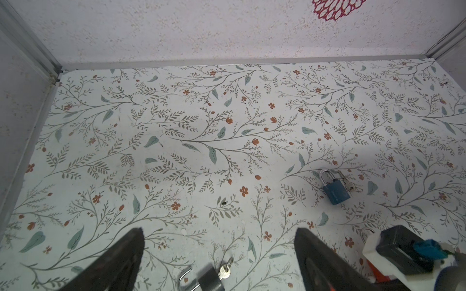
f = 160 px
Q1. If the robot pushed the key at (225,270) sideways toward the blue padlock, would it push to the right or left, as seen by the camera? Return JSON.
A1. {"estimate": "right"}

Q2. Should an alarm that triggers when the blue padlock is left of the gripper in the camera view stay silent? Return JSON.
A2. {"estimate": "yes"}

